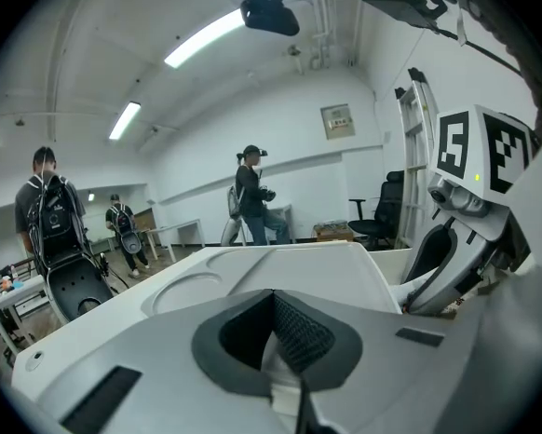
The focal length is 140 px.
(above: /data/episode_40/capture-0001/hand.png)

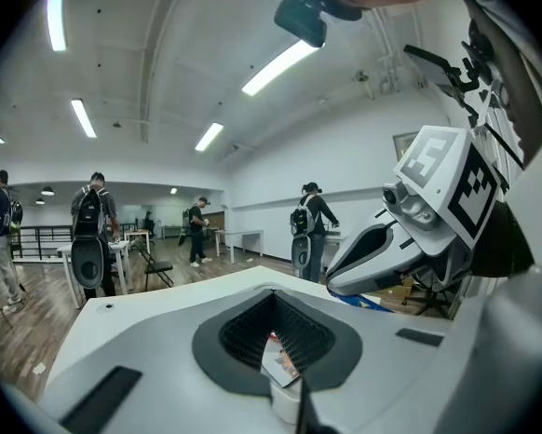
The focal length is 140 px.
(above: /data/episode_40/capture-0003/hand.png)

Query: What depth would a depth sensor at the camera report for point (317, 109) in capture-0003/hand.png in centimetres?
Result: 223
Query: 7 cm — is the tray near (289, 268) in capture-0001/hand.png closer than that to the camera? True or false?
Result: false
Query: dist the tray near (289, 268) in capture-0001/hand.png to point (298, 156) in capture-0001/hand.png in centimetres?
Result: 230
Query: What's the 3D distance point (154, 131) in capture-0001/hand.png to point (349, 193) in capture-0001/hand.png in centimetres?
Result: 406
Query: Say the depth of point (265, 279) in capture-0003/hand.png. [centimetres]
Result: 57
